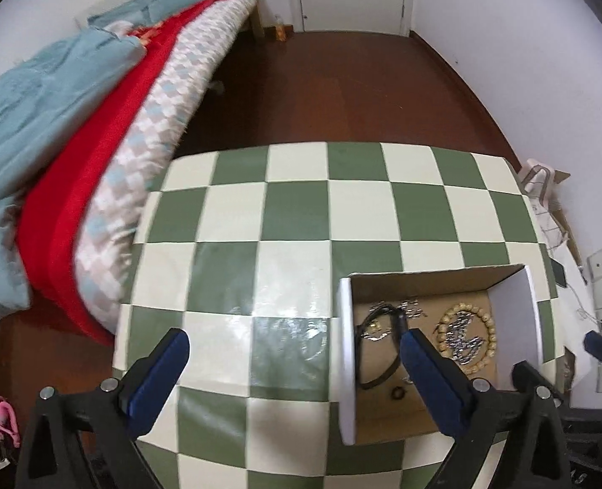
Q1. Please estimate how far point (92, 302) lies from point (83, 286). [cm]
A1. Approximately 2.7 centimeters

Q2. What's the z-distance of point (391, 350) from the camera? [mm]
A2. Approximately 213 millimeters

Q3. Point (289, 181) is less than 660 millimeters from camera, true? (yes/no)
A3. Yes

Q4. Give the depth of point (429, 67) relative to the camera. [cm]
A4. Approximately 122.4 centimeters

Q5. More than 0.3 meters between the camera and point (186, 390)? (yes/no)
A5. No

